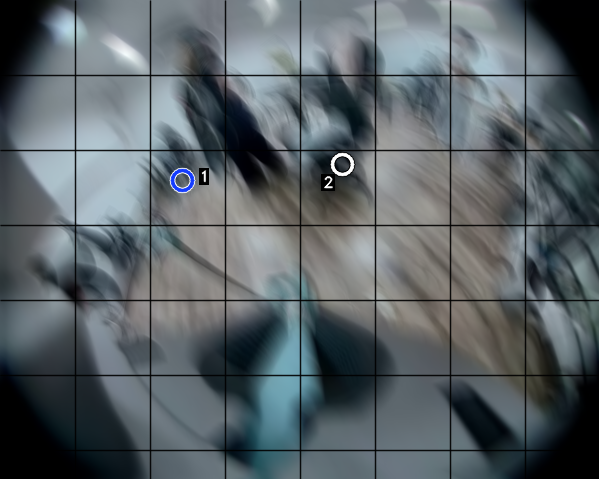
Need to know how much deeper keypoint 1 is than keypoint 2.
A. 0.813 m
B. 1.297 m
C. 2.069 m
B
